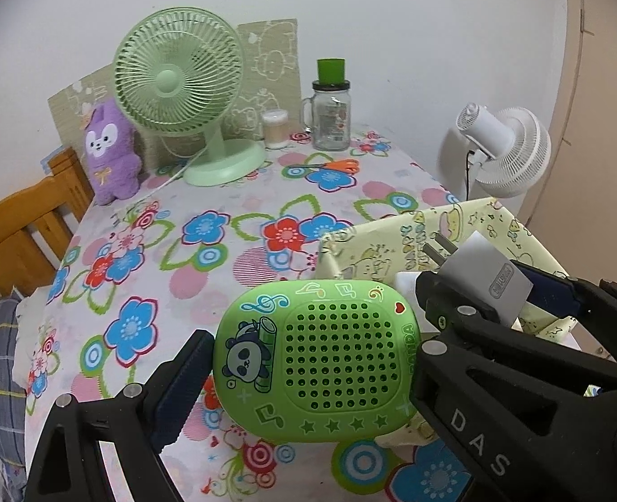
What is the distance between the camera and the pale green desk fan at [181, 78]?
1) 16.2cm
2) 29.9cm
2) 29.9cm
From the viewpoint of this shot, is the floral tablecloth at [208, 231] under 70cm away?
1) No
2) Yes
2) Yes
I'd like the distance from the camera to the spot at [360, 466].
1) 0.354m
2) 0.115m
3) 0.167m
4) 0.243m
3) 0.167m
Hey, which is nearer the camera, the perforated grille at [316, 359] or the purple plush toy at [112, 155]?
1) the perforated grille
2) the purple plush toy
1) the perforated grille
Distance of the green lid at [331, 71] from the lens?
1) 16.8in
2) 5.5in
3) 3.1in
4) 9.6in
1) 16.8in
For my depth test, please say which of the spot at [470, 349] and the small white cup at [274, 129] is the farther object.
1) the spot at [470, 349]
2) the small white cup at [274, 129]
2) the small white cup at [274, 129]
